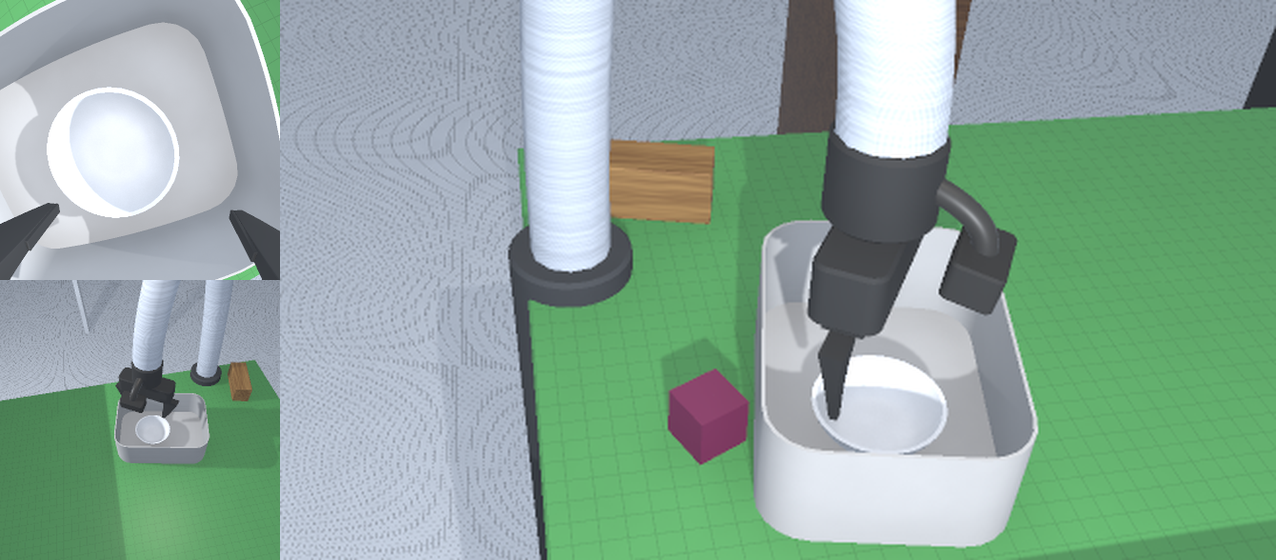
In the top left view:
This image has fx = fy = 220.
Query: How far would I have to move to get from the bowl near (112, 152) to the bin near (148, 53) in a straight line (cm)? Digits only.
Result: 7.5
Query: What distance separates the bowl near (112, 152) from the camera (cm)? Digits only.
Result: 15.6
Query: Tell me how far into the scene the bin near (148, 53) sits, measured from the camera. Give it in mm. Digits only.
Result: 144
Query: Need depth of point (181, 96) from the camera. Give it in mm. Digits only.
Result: 149
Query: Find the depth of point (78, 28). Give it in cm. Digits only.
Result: 10.8
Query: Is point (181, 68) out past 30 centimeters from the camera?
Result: No.
